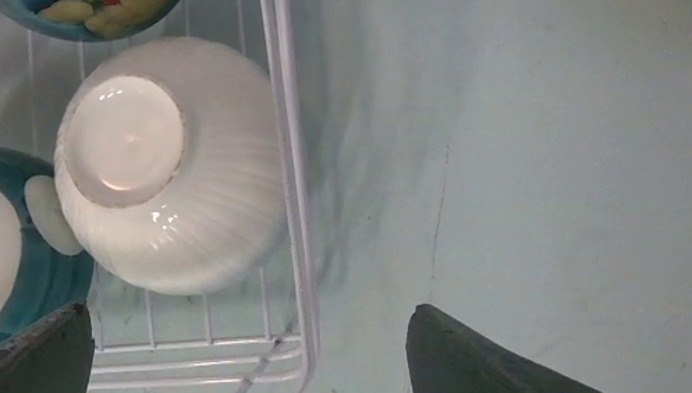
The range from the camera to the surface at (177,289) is 25.0 centimetres.
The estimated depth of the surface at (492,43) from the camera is 30.0 centimetres.
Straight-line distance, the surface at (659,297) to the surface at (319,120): 17.1 centimetres.
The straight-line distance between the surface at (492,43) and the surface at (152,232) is 18.1 centimetres.
